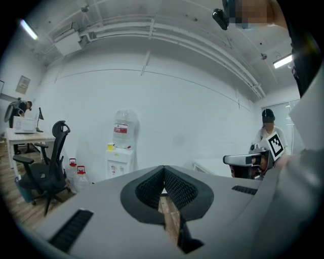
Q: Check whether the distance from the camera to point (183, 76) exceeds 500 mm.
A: Yes
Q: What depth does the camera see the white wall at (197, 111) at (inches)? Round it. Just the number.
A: 50
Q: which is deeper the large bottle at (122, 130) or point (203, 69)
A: point (203, 69)
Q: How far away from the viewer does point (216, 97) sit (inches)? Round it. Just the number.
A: 54
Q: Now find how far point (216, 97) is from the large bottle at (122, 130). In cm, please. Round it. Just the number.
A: 184
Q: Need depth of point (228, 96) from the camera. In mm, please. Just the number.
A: 1455
